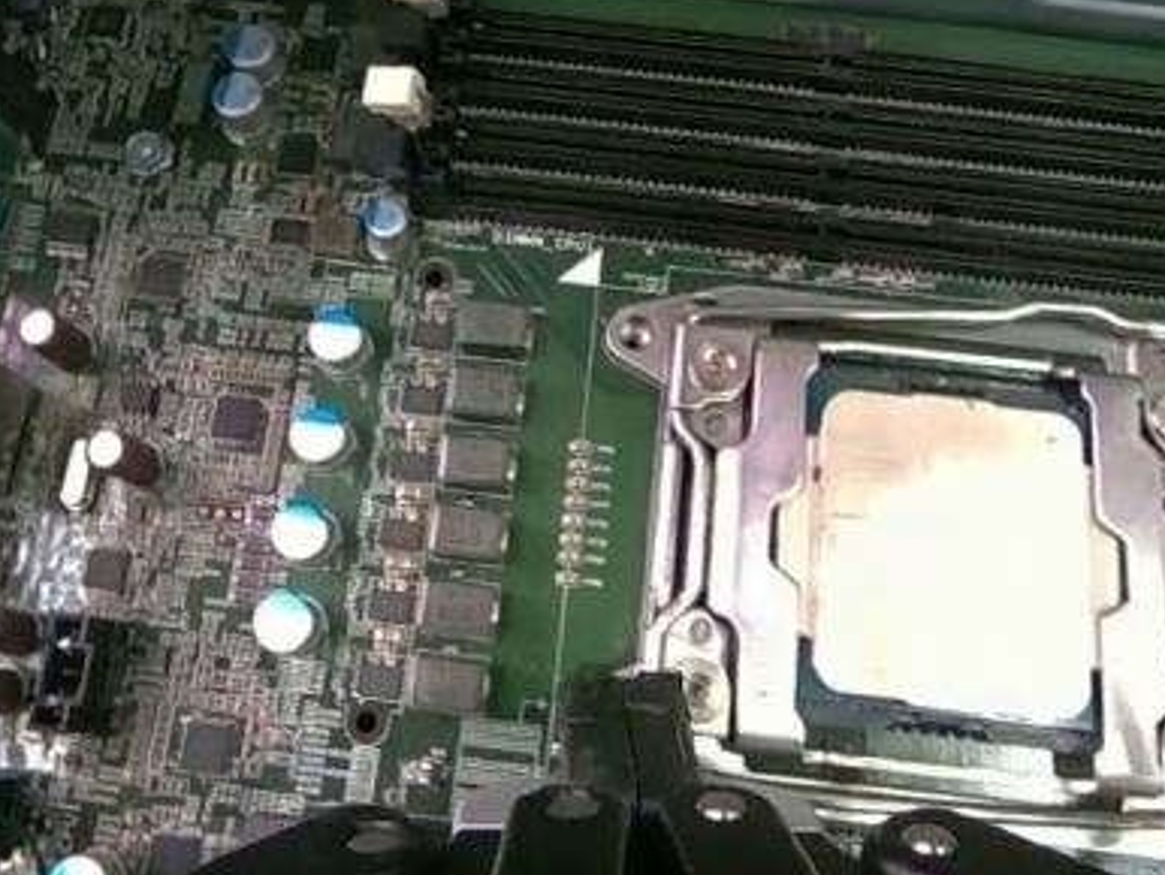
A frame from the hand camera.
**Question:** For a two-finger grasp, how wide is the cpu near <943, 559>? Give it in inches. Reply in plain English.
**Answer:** The cpu near <943, 559> has a width of 1.9 inches.

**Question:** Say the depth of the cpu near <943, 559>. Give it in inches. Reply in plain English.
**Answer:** Relative to the camera, the cpu near <943, 559> sits at a depth of 6.7 inches.

